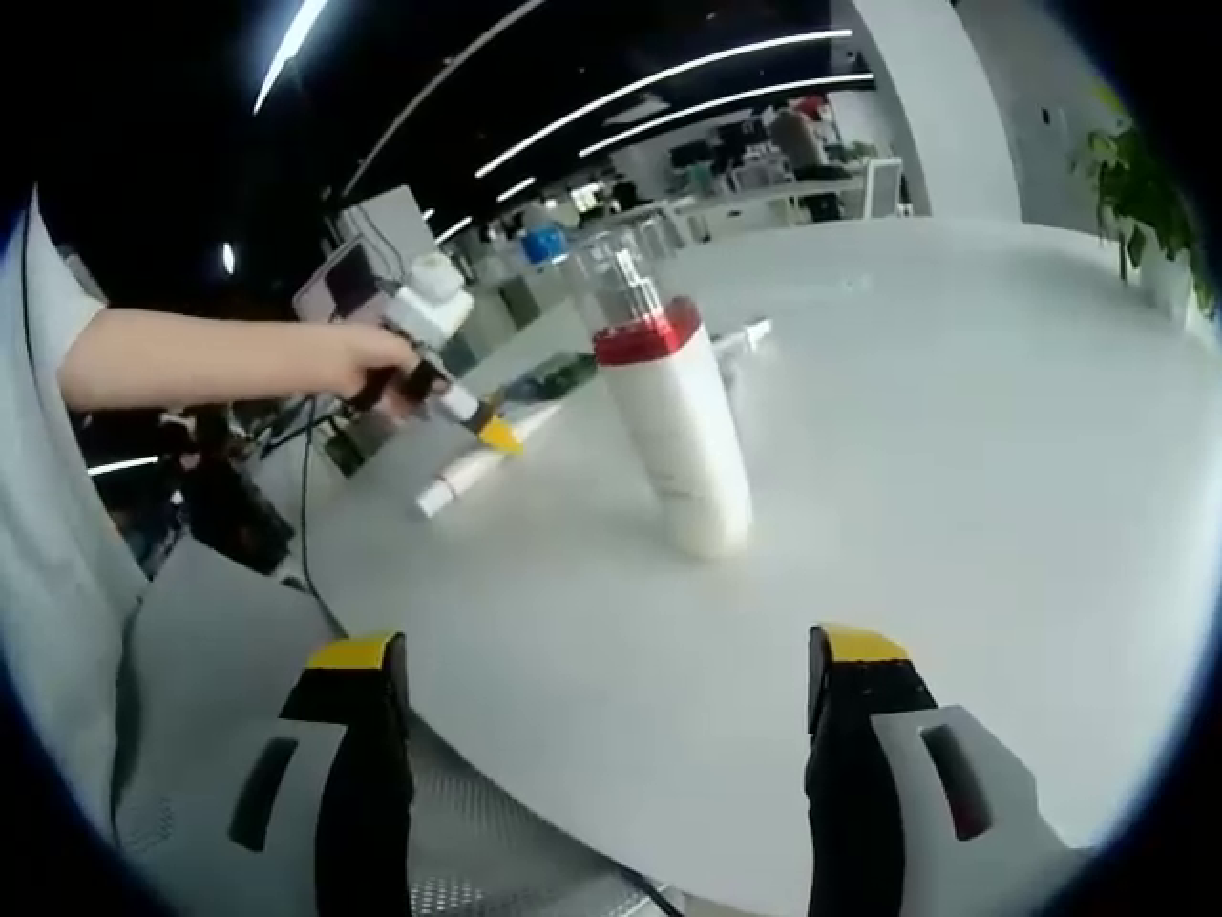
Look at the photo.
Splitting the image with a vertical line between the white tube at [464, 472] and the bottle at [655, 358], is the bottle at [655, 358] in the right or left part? right
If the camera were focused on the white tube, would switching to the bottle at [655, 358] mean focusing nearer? yes
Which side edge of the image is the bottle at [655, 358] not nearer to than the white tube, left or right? left
